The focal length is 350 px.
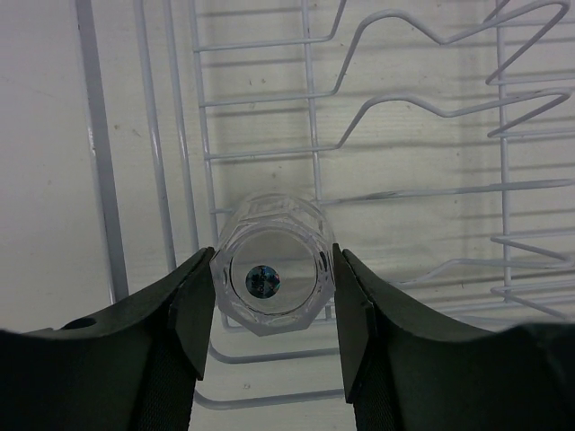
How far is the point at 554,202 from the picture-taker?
0.229m

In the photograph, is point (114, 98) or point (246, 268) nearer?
point (246, 268)

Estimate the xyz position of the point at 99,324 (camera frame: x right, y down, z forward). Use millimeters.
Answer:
(-43, 23, 76)

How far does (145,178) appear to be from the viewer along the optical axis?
0.219 meters

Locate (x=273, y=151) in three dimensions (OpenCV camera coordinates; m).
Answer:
(-0.012, -0.042, 0.220)

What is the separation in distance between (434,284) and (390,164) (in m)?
0.085

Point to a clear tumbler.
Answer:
(274, 277)

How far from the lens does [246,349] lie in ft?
0.763

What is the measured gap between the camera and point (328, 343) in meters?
0.233

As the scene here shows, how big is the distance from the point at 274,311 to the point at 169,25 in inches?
7.18

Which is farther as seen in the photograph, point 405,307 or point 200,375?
point 200,375

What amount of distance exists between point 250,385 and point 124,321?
0.180 meters

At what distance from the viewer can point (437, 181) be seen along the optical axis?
8.88 inches

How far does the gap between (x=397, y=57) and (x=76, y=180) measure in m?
0.215

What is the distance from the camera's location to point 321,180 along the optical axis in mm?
223

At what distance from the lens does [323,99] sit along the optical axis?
21.8cm

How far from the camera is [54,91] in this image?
21.2 centimetres

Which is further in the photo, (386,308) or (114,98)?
(114,98)

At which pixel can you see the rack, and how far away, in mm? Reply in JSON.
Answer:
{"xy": [97, 180], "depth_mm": 219}
